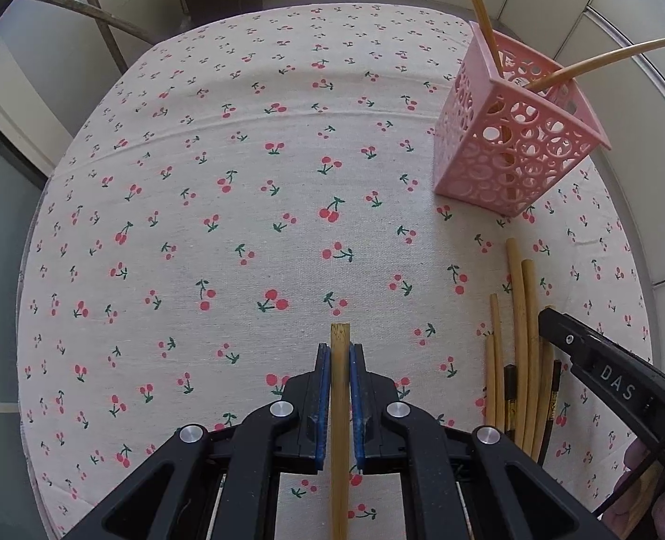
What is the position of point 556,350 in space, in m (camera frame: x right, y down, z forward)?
(0.156, 0.055, 0.152)

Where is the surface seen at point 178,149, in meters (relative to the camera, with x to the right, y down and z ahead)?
(-0.121, -0.096, 0.192)

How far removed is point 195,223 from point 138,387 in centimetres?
11.2

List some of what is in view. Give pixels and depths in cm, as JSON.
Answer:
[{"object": "cherry tablecloth", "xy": [229, 211], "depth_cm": 17.5}, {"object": "single stick", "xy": [340, 446], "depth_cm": 11.1}]

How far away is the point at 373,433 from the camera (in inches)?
2.69

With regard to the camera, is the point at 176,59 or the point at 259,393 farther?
the point at 176,59

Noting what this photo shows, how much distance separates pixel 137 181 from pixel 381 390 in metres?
0.22

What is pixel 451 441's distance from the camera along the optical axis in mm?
66

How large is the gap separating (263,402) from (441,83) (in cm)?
29.0

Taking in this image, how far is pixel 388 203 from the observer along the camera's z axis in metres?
0.18

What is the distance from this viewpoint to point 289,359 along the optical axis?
0.489ft

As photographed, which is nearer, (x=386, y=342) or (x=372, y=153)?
(x=386, y=342)

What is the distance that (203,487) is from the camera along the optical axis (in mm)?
52

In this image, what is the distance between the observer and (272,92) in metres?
0.21

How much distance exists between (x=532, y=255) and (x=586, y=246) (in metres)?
0.07

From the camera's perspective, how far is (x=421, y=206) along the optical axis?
0.18 m

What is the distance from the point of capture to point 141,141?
19.7 cm

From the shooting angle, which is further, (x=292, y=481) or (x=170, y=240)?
(x=170, y=240)
